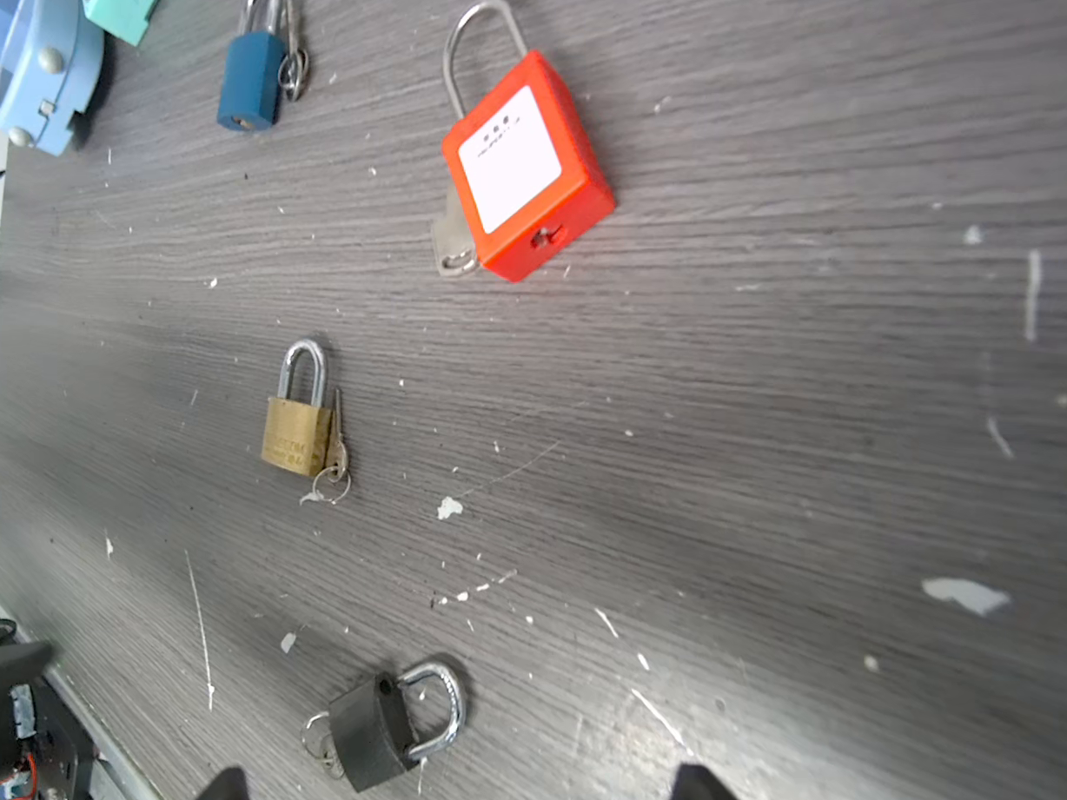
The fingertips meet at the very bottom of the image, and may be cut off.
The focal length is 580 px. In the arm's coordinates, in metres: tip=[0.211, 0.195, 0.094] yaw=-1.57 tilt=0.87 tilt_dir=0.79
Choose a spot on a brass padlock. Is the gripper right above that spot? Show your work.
Brass padlock: pixel (296, 422)
Spot straight below the gripper: (655, 689)
Gap right in the image ≈ -0.143 m
Gap up in the image ≈ 0.081 m
Image right, in the arm's axes = (cos(yaw), sin(yaw)) = (cos(-1.57), sin(-1.57)) = (0.001, -1.000)
Image up, in the arm's axes = (-sin(yaw), cos(yaw)) = (1.000, 0.001)
Move = gap right * image right + gap up * image up = -0.143 * (0.001, -1.000) + 0.081 * (1.000, 0.001) = (0.081, 0.143) m
New position = tip + move = (0.211, 0.195) + (0.081, 0.143) = (0.292, 0.338) m
Distance to move = sqrt(0.081^2 + 0.143^2) = 0.164 m
Lined up (within 0.02 m)? 0.164 >= 0.02, so no
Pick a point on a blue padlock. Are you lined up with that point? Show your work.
Blue padlock: pixel (268, 63)
Spot straight below the gripper: (655, 689)
Gap right in the image ≈ -0.163 m
Gap up in the image ≈ 0.238 m
Image right, in the arm's axes = (cos(yaw), sin(yaw)) = (cos(-1.57), sin(-1.57)) = (0.001, -1.000)
Image up, in the arm's axes = (-sin(yaw), cos(yaw)) = (1.000, 0.001)
Move = gap right * image right + gap up * image up = -0.163 * (0.001, -1.000) + 0.238 * (1.000, 0.001) = (0.238, 0.163) m
New position = tip + move = (0.211, 0.195) + (0.238, 0.163) = (0.449, 0.358) m
Distance to move = sqrt(0.238^2 + 0.163^2) = 0.288 m
Lined up (within 0.02 m)? 0.288 >= 0.02, so no
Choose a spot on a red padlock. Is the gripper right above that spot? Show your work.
Red padlock: pixel (533, 190)
Spot straight below the gripper: (655, 689)
Gap right in the image ≈ -0.021 m
Gap up in the image ≈ 0.129 m
Image right, in the arm's axes = (cos(yaw), sin(yaw)) = (cos(-1.57), sin(-1.57)) = (0.001, -1.000)
Image up, in the arm's axes = (-sin(yaw), cos(yaw)) = (1.000, 0.001)
Move = gap right * image right + gap up * image up = -0.021 * (0.001, -1.000) + 0.129 * (1.000, 0.001) = (0.129, 0.021) m
New position = tip + move = (0.211, 0.195) + (0.129, 0.021) = (0.340, 0.216) m
Distance to move = sqrt(0.129^2 + 0.021^2) = 0.131 m
Lined up (within 0.02 m)? 0.131 >= 0.02, so no
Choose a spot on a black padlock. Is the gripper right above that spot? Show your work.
Black padlock: pixel (377, 751)
Spot straight below the gripper: (655, 689)
Gap right in the image ≈ -0.094 m
Gap up in the image ≈ -0.031 m
Image right, in the arm's axes = (cos(yaw), sin(yaw)) = (cos(-1.57), sin(-1.57)) = (0.001, -1.000)
Image up, in the arm's axes = (-sin(yaw), cos(yaw)) = (1.000, 0.001)
Move = gap right * image right + gap up * image up = -0.094 * (0.001, -1.000) + (-0.031) * (1.000, 0.001) = (-0.031, 0.094) m
New position = tip + move = (0.211, 0.195) + (-0.031, 0.094) = (0.180, 0.289) m
Distance to move = sqrt((-0.031)^2 + 0.094^2) = 0.099 m
Lined up (within 0.02 m)? 0.099 >= 0.02, so no
